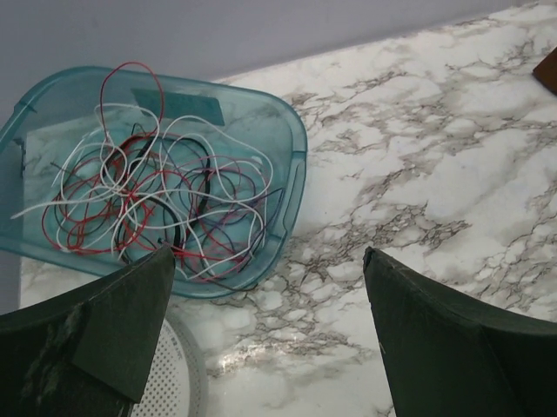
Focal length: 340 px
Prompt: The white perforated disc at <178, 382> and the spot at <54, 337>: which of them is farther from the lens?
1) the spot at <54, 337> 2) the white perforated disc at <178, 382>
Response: 2) the white perforated disc at <178, 382>

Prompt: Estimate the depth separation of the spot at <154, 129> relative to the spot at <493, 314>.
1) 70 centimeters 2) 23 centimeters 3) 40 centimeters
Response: 3) 40 centimeters

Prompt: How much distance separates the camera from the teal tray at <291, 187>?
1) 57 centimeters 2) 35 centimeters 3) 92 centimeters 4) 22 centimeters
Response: 2) 35 centimeters

